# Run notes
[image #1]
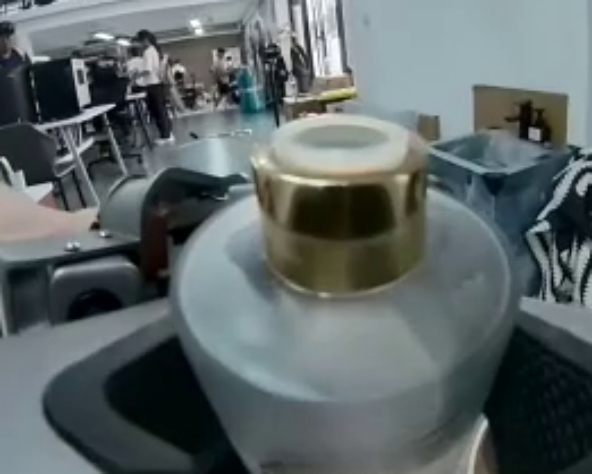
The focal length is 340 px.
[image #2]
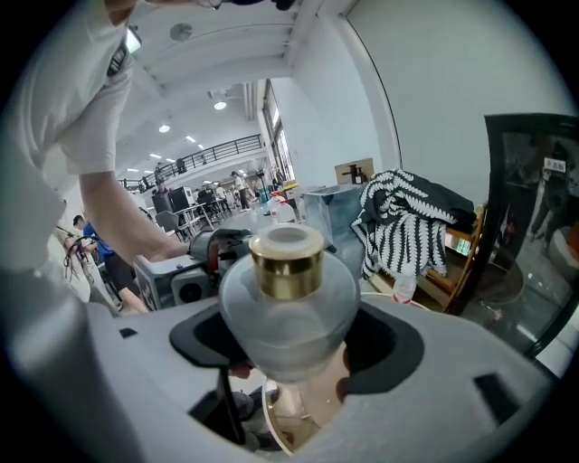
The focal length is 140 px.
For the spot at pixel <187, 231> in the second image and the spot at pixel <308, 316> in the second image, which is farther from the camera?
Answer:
the spot at pixel <187, 231> in the second image
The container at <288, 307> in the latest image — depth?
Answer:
about 0.067 metres
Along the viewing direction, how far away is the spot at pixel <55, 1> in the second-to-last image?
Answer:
about 5.302 metres
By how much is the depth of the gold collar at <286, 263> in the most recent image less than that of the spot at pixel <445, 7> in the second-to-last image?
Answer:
1.500 metres
